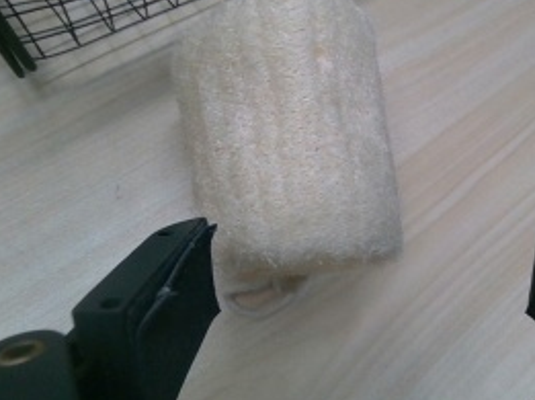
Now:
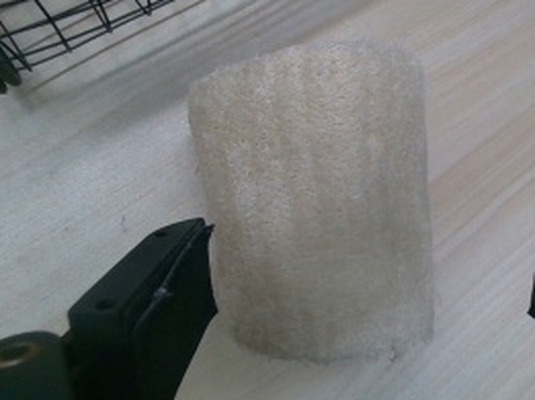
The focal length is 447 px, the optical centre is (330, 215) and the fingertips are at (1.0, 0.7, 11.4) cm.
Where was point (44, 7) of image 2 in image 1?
[61, 15]
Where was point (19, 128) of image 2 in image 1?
[32, 112]
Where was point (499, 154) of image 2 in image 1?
[470, 134]
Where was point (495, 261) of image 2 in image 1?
[477, 233]
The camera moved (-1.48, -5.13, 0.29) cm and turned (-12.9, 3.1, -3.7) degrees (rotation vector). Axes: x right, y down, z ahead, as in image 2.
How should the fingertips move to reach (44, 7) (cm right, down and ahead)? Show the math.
Same point in image 1: (61, 15)
Lens distortion: small
Corrected for the turn = (61, 15) rotated by (12.9, -3.1, 3.7) degrees = (2, -156)
Parallax in y = -156 - 7 = -163 px
Pixels from centre = -156 - 215 = -371 px
Depth = (focal length * move down - pixels from centre * move ahead) / parallax = (447 * (-5.13) - (-371) * 0.29) / (-163) = (-2293.11 - (-107.59)) / (-163) = -2185.52 / (-163) = 13.4 cm
Right of the camera = (x - centre x) * depth / focal length = (44 - 330) * 13.4 / 447 = -8.6 cm
Down from the camera = (y - centre y) * depth / focal length = (7 - 215) * 13.4 / 447 = -6.2 cm
Offset = (right, down, depth) - fingertips = (-8.6, -6.2, 13.4) - (1.0, 0.7, 11.4) = (-9.6, -6.9, 2.0) cm
Would closing now pinch that exact spot? no
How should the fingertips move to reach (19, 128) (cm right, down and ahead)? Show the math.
Same point in image 1: (32, 112)
Lens distortion: small
Corrected for the turn = (32, 112) rotated by (12.9, -3.1, 3.7) degrees = (-22, -32)
Parallax in y = -32 - 128 = -160 px
Pixels from centre = -32 - 215 = -247 px
Depth = (focal length * move down - pixels from centre * move ahead) / parallax = (447 * (-5.13) - (-247) * 0.29) / (-160) = (-2293.11 - (-71.63)) / (-160) = -2221.48 / (-160) = 13.9 cm
Right of the camera ~ -9.8 cm
Down from the camera ~ -2.8 cm
Offset = (right, down, depth) - fingertips = (-9.8, -2.8, 13.9) - (1.0, 0.7, 11.4) = (-10.8, -3.5, 2.5) cm
Would closing now pinch that exact spot? no
